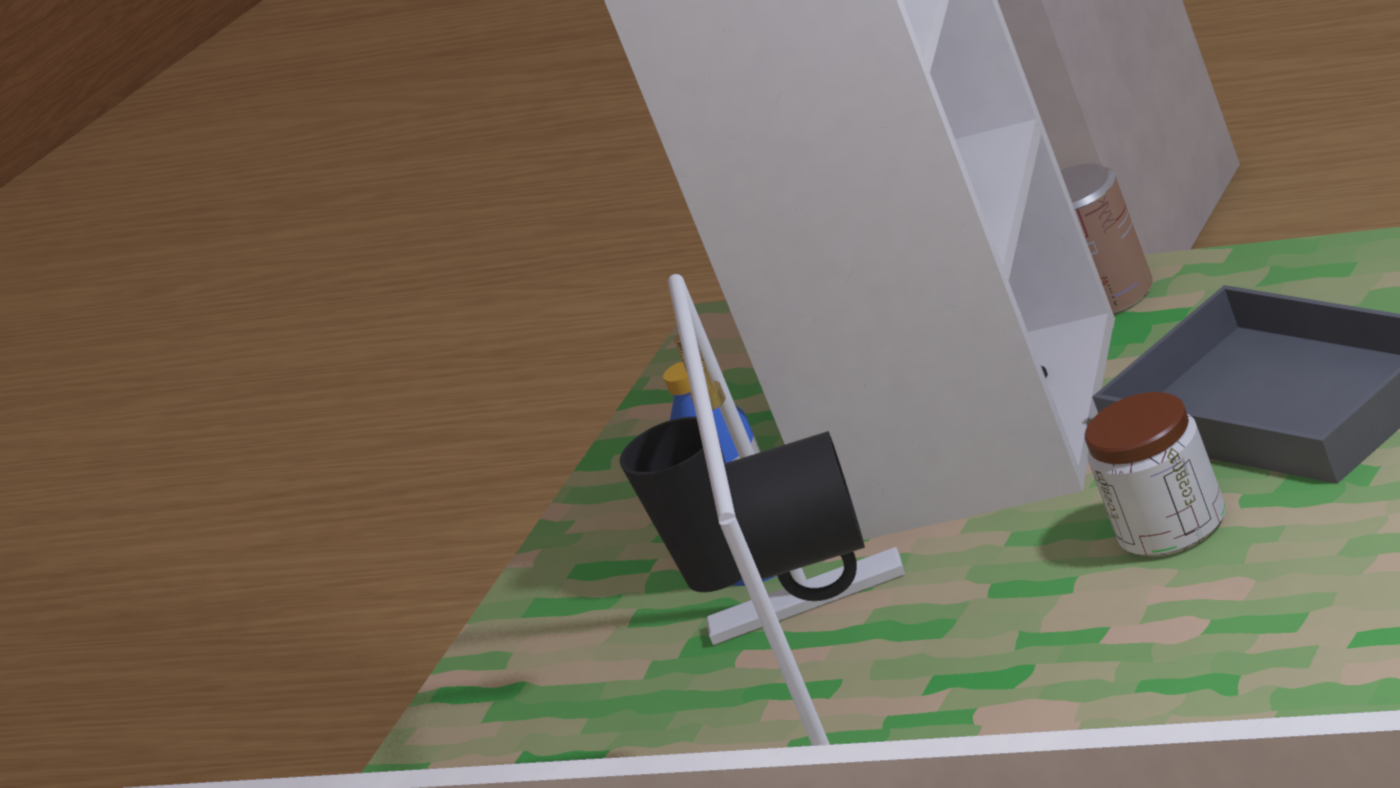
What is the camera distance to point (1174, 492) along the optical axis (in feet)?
13.426

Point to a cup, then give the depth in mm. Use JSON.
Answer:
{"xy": [681, 501], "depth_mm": 3958}

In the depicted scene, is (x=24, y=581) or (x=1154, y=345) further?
(x=24, y=581)

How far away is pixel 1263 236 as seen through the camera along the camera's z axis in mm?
5844

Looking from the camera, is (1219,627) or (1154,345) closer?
(1219,627)

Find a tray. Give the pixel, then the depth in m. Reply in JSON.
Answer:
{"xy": [1278, 380], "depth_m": 4.286}

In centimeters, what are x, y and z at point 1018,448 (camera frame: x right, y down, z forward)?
(24.9, 4.3, 424.1)

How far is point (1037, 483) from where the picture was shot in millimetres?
4255

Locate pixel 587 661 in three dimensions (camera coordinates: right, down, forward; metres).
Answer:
(-0.089, 0.212, 4.298)

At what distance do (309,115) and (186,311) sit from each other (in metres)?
0.486

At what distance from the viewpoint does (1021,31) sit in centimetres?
564.1

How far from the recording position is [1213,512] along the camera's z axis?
13.512ft

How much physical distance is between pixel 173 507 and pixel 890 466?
82.27 inches

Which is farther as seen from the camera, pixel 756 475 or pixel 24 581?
pixel 24 581

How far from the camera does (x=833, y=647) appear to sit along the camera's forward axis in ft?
13.719

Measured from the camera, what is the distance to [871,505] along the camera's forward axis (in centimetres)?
429.0

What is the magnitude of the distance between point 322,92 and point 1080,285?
2.799m

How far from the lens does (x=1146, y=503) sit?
4.095 m

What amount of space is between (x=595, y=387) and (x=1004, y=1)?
0.754m
